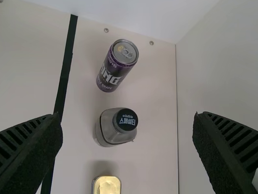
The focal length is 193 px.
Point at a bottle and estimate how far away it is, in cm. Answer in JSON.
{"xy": [116, 128], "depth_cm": 31.4}
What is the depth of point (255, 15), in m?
0.35
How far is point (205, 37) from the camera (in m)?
0.48
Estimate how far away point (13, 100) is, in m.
0.40
